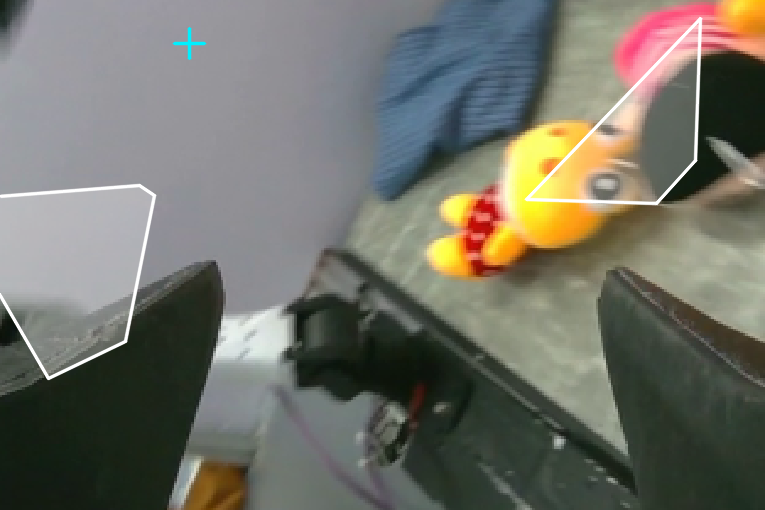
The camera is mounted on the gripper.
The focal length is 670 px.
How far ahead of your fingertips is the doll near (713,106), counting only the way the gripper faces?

229 millimetres

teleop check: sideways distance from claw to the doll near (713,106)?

right: 181 millimetres

